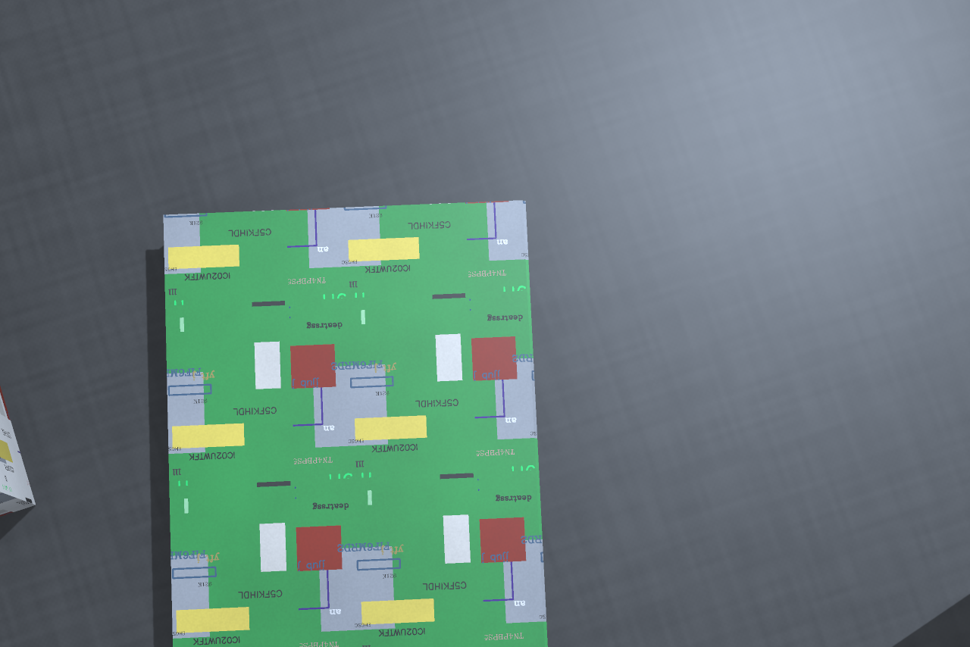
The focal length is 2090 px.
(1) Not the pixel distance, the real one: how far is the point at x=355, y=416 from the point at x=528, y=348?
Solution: 2.4 inches
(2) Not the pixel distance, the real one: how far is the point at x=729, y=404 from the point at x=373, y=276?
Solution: 5.0 inches
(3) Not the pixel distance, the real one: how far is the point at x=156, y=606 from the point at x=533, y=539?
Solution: 5.0 inches
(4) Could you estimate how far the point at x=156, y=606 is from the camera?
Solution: 27.3 inches
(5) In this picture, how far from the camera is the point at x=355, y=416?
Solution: 26.8 inches
